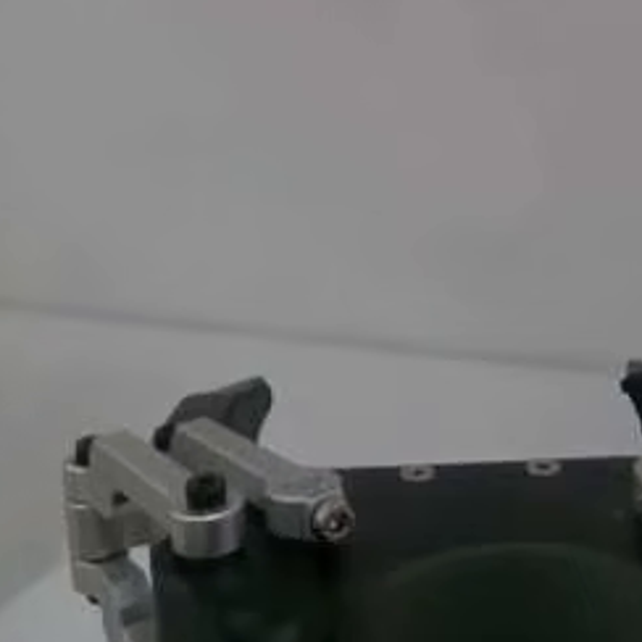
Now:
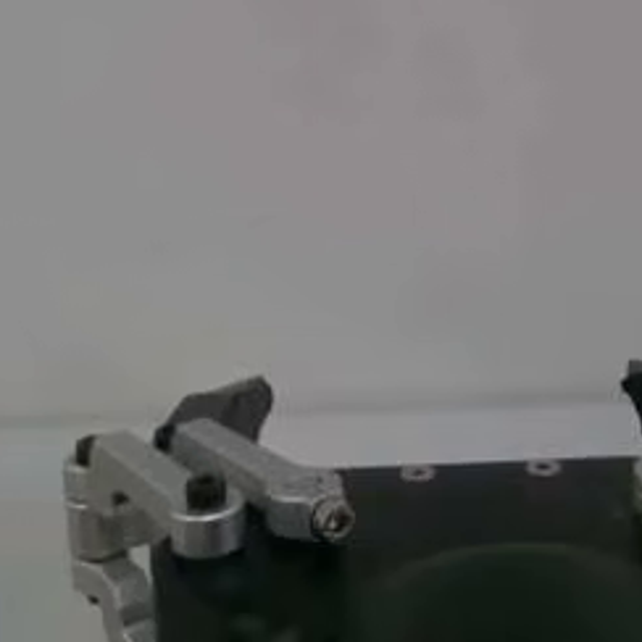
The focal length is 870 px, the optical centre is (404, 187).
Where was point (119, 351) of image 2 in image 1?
[133, 256]
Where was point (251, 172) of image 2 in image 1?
[280, 98]
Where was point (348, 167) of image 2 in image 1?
[375, 105]
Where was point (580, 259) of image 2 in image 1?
[589, 227]
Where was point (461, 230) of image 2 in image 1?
[476, 182]
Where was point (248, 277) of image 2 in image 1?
[264, 201]
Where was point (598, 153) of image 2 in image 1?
[621, 124]
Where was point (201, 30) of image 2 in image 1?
out of view
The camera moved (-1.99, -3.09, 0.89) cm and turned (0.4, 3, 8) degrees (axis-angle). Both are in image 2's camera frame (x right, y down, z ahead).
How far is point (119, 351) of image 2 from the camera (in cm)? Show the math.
Same point in image 1: (133, 256)
Lens distortion: small
With the camera's turn undone = (133, 256) rotated by (-0.4, -3, -8) degrees = (95, 304)
Shift in y = 304 - 351 = -47 px
Pixels from centre = 304 - 187 = 117 px
Depth = (focal length × move down - pixels from centre × move ahead) / shift = (870 × (-3.09) - 117 × 0.89) / (-47) = (-2688.3 - 104.13) / (-47) = -2792.43 / (-47) = 59.4 cm
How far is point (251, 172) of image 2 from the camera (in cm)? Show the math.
Same point in image 1: (280, 98)
Lens distortion: small
With the camera's turn undone = (280, 98) rotated by (-0.4, -3, -8) degrees = (222, 125)
Shift in y = 125 - 172 = -47 px
Pixels from centre = 125 - 187 = -62 px
Depth = (focal length × move down - pixels from centre × move ahead) / shift = (870 × (-3.09) - (-62) × 0.89) / (-47) = (-2688.3 - (-55.18)) / (-47) = -2633.12 / (-47) = 56.0 cm
